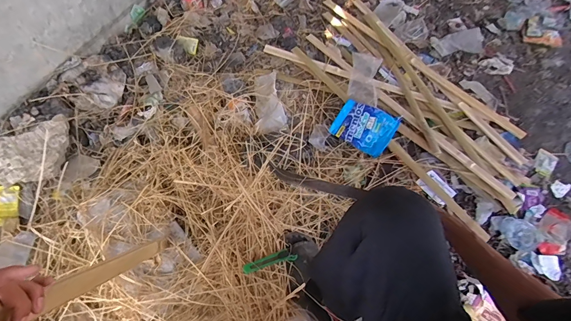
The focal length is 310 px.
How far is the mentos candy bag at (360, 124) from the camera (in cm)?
104.9
